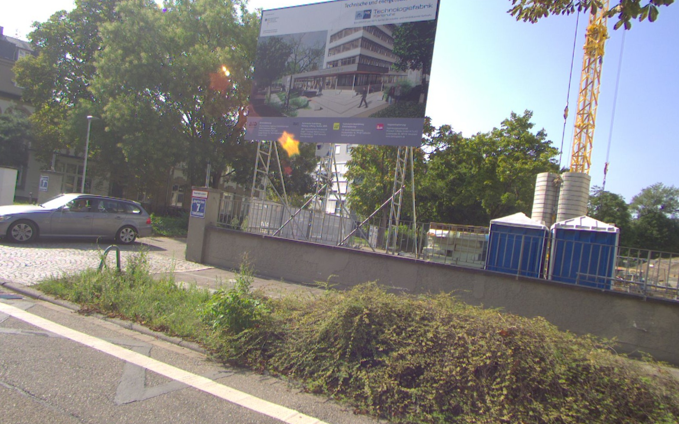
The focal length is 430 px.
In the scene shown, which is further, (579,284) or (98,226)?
(98,226)

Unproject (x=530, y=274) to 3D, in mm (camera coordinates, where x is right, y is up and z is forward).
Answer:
(3962, -1266, 8928)

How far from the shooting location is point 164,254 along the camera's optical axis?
39.9ft

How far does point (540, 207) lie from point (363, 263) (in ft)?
73.5

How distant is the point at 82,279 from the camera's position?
7001mm

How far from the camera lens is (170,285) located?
24.4 feet

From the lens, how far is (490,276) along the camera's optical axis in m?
8.19

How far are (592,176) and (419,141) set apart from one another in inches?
880

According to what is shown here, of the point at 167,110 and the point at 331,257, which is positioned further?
the point at 167,110

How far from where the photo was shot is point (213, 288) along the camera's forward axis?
27.3ft

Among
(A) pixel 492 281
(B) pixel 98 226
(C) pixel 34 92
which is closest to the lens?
(A) pixel 492 281

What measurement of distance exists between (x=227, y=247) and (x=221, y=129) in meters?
13.9

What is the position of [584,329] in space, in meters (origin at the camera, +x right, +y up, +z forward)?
(4.24, -1.96, 7.43)

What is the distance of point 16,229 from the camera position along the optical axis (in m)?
11.2

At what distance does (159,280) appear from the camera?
7.86m

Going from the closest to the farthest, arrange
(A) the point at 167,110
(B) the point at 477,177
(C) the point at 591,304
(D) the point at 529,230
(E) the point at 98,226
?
(C) the point at 591,304
(D) the point at 529,230
(E) the point at 98,226
(A) the point at 167,110
(B) the point at 477,177

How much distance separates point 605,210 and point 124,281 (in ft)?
267

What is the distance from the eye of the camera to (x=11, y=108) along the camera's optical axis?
2763cm

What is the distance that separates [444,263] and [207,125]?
761 inches

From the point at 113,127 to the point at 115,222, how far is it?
1023cm

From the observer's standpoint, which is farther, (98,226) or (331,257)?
(98,226)

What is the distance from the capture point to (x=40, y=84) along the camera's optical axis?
2971 centimetres

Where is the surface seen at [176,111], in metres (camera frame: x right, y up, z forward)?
(-8.43, 4.99, 22.16)
